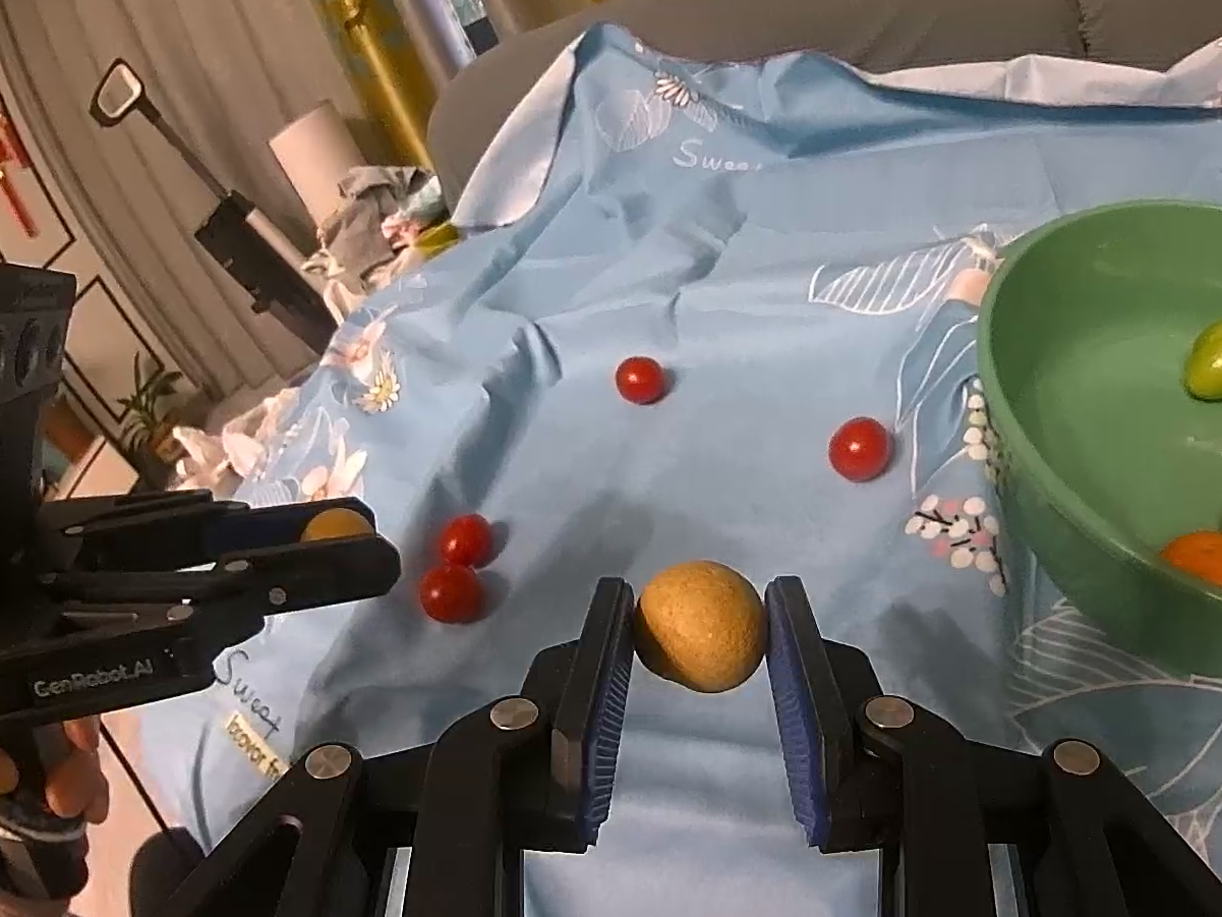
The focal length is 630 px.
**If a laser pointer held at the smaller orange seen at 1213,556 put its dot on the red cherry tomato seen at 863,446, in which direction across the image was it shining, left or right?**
left

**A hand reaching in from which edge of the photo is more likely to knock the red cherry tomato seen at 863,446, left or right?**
right

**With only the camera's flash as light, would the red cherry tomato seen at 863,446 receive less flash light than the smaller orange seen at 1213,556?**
yes

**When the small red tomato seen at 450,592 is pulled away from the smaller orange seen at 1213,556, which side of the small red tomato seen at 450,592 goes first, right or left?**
left

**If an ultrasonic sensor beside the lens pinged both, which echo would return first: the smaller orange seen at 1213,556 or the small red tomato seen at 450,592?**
the smaller orange

